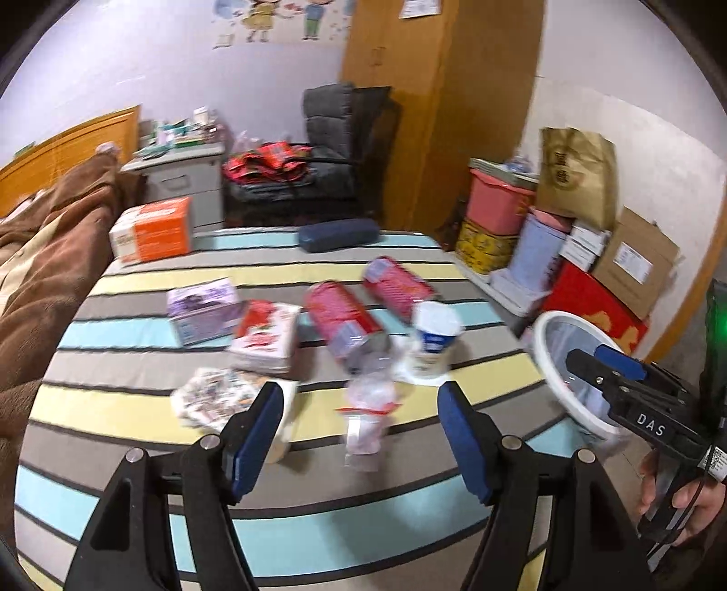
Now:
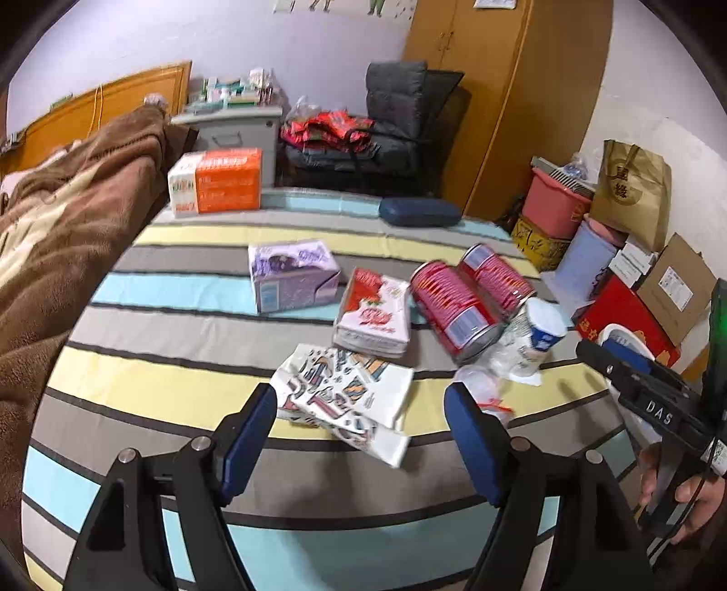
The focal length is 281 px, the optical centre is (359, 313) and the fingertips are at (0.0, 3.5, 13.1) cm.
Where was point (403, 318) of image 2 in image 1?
[286, 338]
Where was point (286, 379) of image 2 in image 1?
[187, 395]
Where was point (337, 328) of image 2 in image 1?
[228, 352]
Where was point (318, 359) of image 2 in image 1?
[212, 379]
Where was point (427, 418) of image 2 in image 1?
[317, 425]
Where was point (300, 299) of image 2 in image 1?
[212, 331]
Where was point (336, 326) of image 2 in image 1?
[228, 350]
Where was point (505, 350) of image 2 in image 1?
[404, 356]
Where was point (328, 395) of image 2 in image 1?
[222, 408]
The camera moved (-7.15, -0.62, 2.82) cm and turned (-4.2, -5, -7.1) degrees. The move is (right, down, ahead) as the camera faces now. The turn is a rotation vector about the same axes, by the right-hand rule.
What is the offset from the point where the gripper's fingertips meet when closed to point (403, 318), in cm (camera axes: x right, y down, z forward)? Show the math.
Same point in image 1: (286, 338)
Lens distortion: small
Without the rotation = (286, 338) rotated by (4.2, 5, 7.1) degrees = (311, 310)
Shift in x = 311 - 403 = -92 px
Pixels from centre = 311 - 359 = -48 px
Depth = (focal length × move right - pixels from centre × move ahead) / shift = (281 × (-7.15) - (-48) × 2.82) / (-92) = (-2009.15 - (-135.36)) / (-92) = -1873.79 / (-92) = 20.4 cm
Right of the camera = (x - centre x) × depth / focal length = (403 - 359) × 20.4 / 281 = 3.2 cm
Down from the camera = (y - centre y) × depth / focal length = (318 - 313) × 20.4 / 281 = 0.4 cm
Offset = (right, down, depth) - fingertips = (3.2, 0.4, 20.4) - (0.0, 3.5, 13.1) = (3.2, -3.1, 7.3) cm
Would closing now pinch that exact spot? no
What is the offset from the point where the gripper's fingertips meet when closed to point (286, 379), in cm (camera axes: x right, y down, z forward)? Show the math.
Same point in image 1: (187, 395)
Lens distortion: too large to triangulate
Estimated depth ≈ 15.3 cm
Right of the camera ≈ -4.1 cm
Down from the camera ≈ 3.7 cm
Offset = (right, down, depth) - fingertips = (-4.1, 3.7, 15.3) - (0.0, 3.5, 13.1) = (-4.1, 0.2, 2.2) cm
Would closing now pinch that exact spot? no
